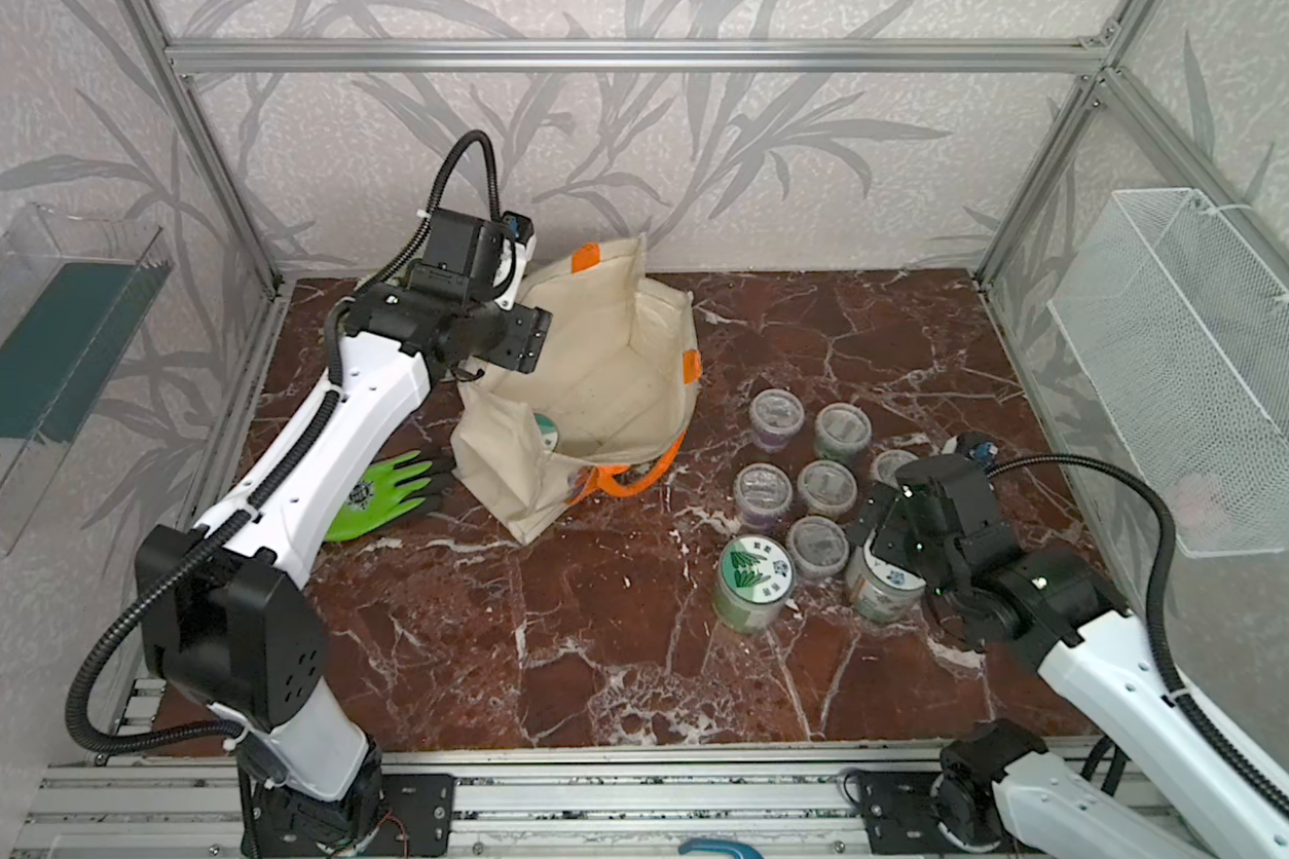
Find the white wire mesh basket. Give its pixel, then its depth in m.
(1267, 452), 0.621 m
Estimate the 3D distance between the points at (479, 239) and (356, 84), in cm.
50.0
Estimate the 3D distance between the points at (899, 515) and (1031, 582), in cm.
17.5
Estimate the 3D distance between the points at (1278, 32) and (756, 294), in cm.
67.0
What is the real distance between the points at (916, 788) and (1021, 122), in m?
0.865
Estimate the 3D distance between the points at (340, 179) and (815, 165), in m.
0.709
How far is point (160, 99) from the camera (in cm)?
97.7
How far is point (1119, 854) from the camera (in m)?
0.537
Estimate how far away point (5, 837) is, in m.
0.738
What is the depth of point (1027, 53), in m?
0.959
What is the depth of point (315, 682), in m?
0.501
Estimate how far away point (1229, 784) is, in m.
0.440
